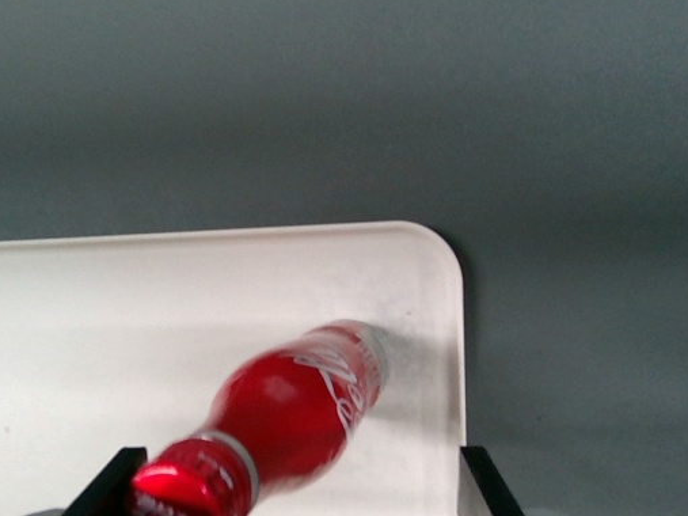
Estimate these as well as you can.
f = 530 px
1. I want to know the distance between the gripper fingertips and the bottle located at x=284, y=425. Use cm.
1 cm
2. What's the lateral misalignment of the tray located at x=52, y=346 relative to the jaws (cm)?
18 cm left
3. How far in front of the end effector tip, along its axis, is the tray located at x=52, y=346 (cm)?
19 cm
